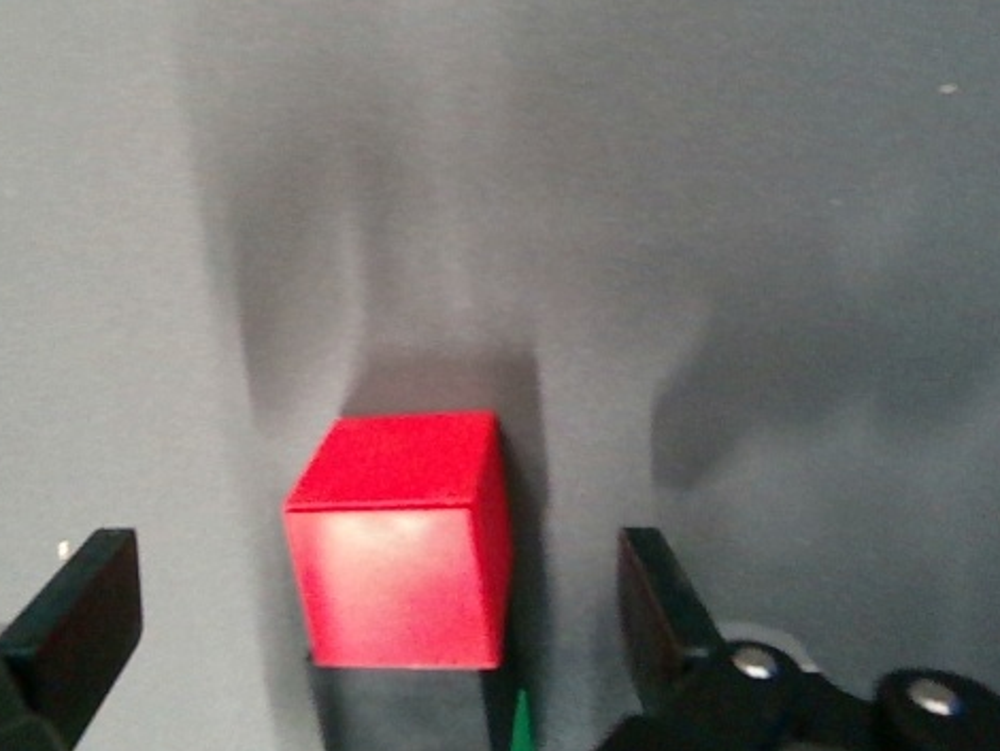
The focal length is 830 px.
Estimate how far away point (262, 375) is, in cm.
18.1
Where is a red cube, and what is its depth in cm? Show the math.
Position in the image: (394, 541)
Endpoints: (397, 415), (397, 669)
Span in the image = 669 - 415 = 254 px
Real span ≈ 4.8 cm
Depth = focal length * real span / span in the image = 830 * 4.8 / 254 = 15.7 cm
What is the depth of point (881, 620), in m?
0.168
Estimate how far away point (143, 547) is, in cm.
19.9
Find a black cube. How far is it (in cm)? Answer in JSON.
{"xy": [403, 724], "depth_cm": 17.4}
